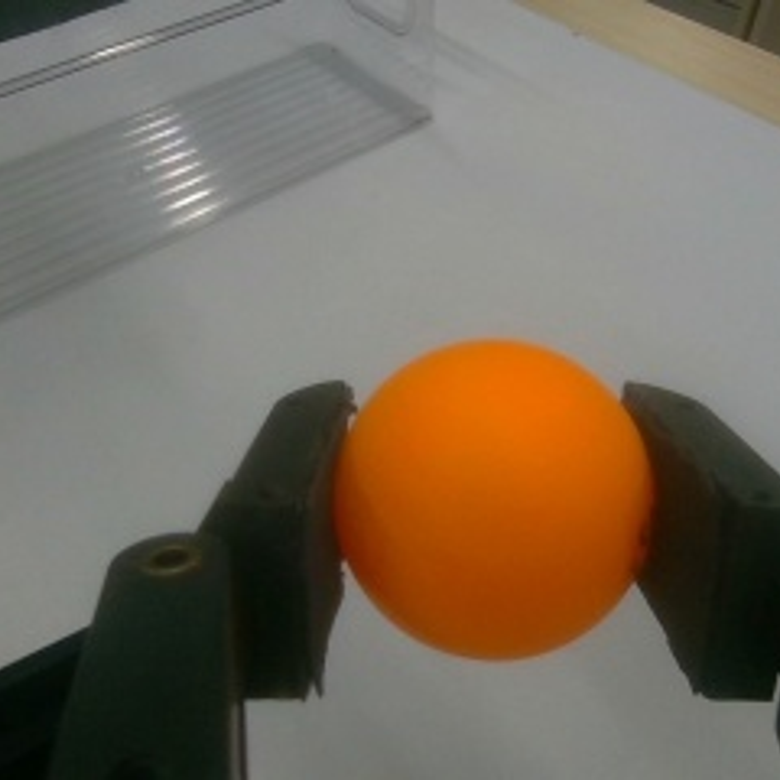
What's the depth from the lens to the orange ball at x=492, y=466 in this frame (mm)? 72 millimetres
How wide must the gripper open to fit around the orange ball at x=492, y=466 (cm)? 4 centimetres
